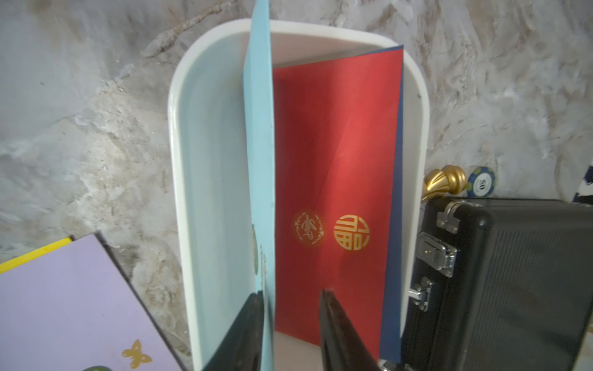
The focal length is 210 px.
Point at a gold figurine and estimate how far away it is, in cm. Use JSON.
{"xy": [443, 181], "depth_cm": 21.5}
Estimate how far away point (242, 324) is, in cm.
7.3
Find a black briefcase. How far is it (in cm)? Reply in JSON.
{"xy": [501, 291], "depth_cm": 19.6}
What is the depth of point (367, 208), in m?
0.138
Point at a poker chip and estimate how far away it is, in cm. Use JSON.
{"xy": [482, 179], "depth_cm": 24.8}
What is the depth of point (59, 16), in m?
0.141
